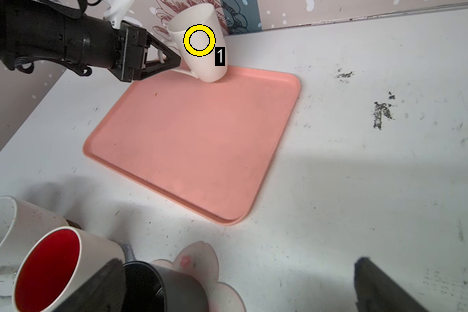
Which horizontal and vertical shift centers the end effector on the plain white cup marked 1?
57 mm left, then 50 mm up
